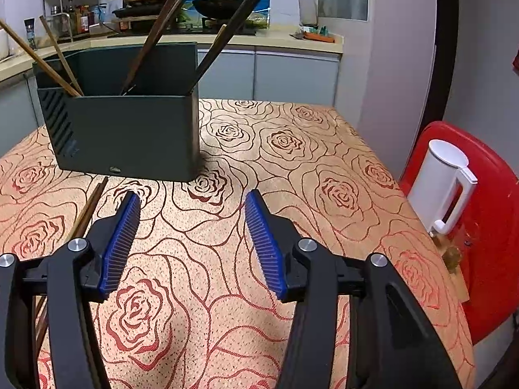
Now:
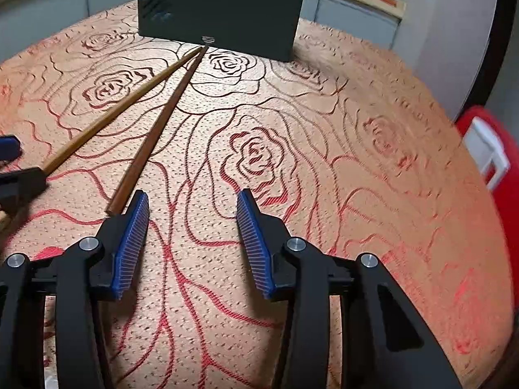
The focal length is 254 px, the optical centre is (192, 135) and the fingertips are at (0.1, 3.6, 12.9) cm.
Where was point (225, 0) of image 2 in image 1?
[118, 134]
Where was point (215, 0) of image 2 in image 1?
[110, 135]
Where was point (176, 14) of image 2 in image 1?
[83, 150]
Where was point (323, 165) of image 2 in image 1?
[199, 310]
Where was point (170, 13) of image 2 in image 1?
[78, 149]
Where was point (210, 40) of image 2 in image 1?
[116, 170]
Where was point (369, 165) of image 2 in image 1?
[254, 299]
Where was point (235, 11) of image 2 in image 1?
[129, 143]
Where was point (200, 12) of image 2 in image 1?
[101, 147]
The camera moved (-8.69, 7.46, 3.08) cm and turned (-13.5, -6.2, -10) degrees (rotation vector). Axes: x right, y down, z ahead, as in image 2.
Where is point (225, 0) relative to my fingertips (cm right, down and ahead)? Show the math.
Match in image 1: (118, 134)
Lens distortion: too large to triangulate
Depth ~ 26.2 cm
Right of the camera ~ 3.8 cm
Down from the camera ~ -15.7 cm
From the fingertips = (right, down, depth) - fingertips = (3.8, -15.7, 26.2) - (0.1, 3.6, 12.9) = (3.7, -19.3, 13.3) cm
Between the fingers? no
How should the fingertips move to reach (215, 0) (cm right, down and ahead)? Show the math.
Match in image 1: (110, 135)
Lens distortion: too large to triangulate
Depth ~ 26.6 cm
Right of the camera ~ 2.7 cm
Down from the camera ~ -15.9 cm
From the fingertips = (right, down, depth) - fingertips = (2.7, -15.9, 26.6) - (0.1, 3.6, 12.9) = (2.6, -19.5, 13.7) cm
Between the fingers? no
